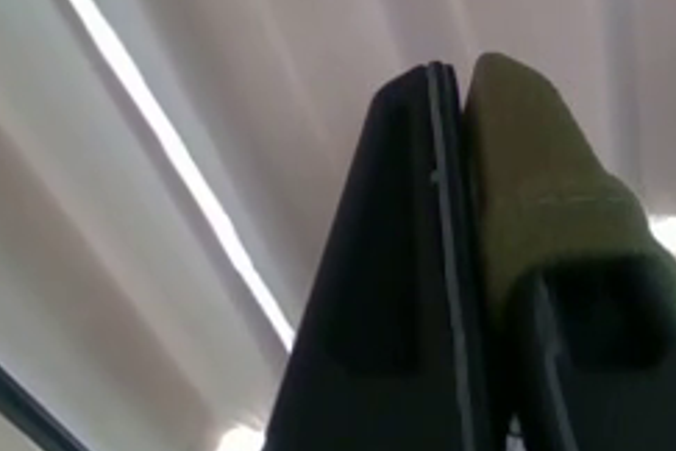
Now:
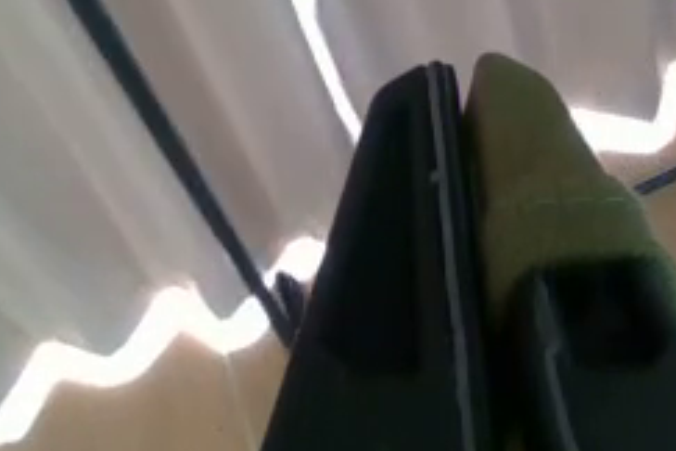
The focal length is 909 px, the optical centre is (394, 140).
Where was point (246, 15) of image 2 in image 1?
[155, 234]
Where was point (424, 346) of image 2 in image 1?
on the gripper
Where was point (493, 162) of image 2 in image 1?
on the gripper
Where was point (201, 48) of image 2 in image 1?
[105, 272]
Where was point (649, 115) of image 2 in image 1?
hidden
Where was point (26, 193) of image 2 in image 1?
out of view
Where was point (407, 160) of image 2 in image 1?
on the gripper
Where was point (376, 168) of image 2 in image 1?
on the gripper
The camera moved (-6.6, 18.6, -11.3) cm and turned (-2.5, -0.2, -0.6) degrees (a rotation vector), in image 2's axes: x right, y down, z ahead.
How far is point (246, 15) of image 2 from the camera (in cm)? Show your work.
Same point in image 1: (155, 234)
Lens distortion: small
With the camera's turn undone = (155, 234) rotated by (2.5, 0.2, 0.6) degrees = (158, 192)
Disparity in y = 192 - 15 = 177 px
Pixels from centre = 192 - 140 = 52 px
Depth = (focal length * move down - pixels from centre * move ahead) / disparity = (909 * 18.6 - 52 * (-11.3)) / 177 = (16907.4 - (-587.6)) / 177 = 17495 / 177 = 98.8 cm
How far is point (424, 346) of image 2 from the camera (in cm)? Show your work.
Same point in image 1: it moves with the camera, so can't triangulate
Estimated depth ~ 11.7 cm
